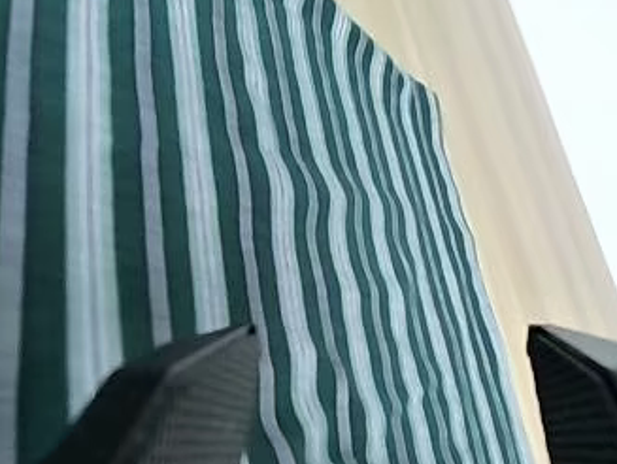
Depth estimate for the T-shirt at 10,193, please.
128 millimetres

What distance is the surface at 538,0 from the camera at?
686 millimetres

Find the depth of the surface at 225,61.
224 millimetres

